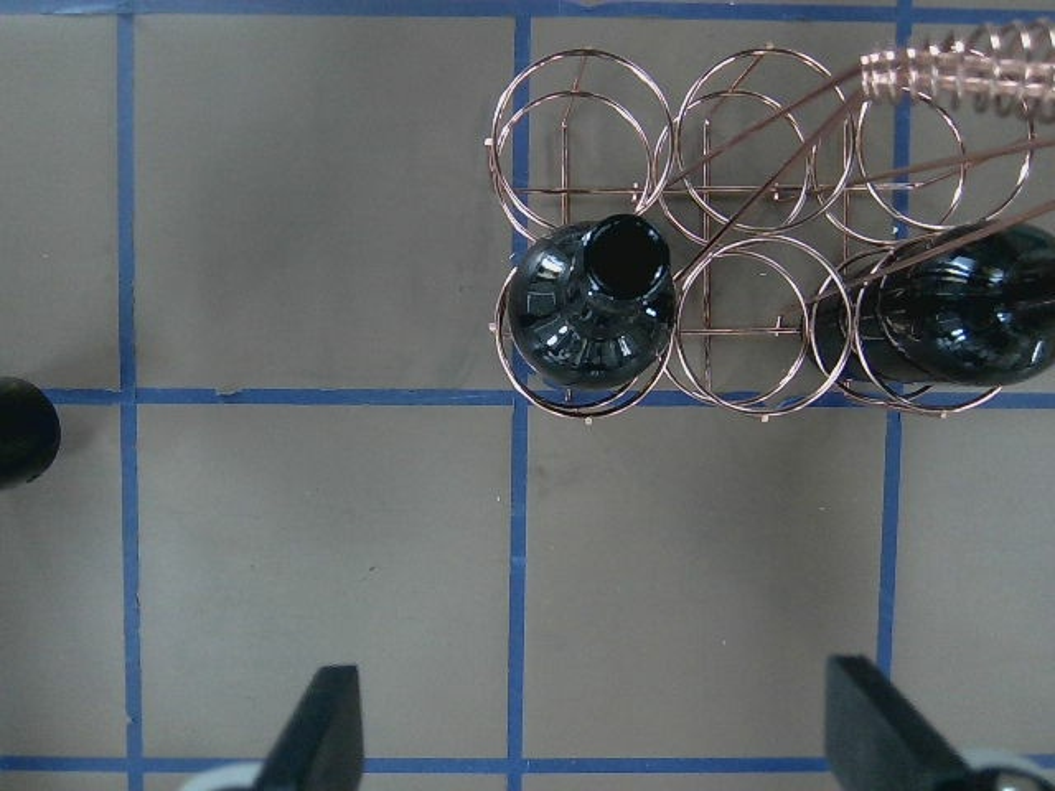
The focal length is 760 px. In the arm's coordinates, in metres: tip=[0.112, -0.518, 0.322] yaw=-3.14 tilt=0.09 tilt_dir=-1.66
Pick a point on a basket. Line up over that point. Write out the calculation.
Basket: at (744, 147)
Where the gripper would land: (548, 485)
Gap right in the image ~ 0.124 m
Gap up in the image ~ 0.210 m
Image right, in the arm's axes = (cos(yaw), sin(yaw)) = (cos(-3.14), sin(-3.14)) = (-1.000, -0.002)
Image up, in the arm's axes = (-sin(yaw), cos(yaw)) = (0.002, -1.000)
Move = gap right * image right + gap up * image up = 0.124 * (-1.000, -0.002) + 0.210 * (0.002, -1.000) = (-0.124, -0.210) m
Goal = tip + move = (0.112, -0.518) + (-0.124, -0.210) = (-0.012, -0.728) m
Distance to move = sqrt((-0.124)**2 + (-0.210)**2) = 0.244 m
Lined up already (within 0.02 m)? 0.244 >= 0.02, so no
